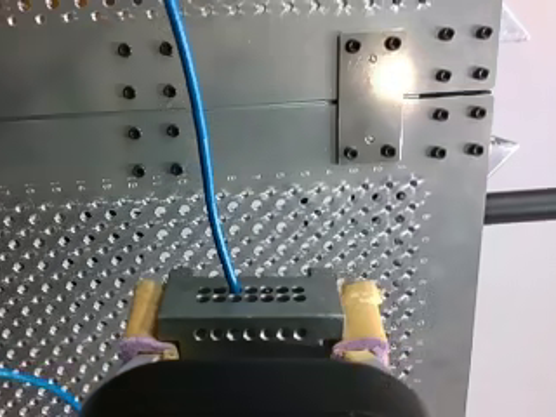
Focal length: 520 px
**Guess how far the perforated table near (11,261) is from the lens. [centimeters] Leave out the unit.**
42.2

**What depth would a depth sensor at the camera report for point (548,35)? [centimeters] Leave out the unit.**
44.8

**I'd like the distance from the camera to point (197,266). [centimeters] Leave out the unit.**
44.1

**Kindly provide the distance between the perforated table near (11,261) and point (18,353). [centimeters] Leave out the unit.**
8.7

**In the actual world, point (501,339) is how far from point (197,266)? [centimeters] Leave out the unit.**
31.9

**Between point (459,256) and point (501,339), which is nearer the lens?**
point (459,256)

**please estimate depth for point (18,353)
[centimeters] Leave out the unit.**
44.6

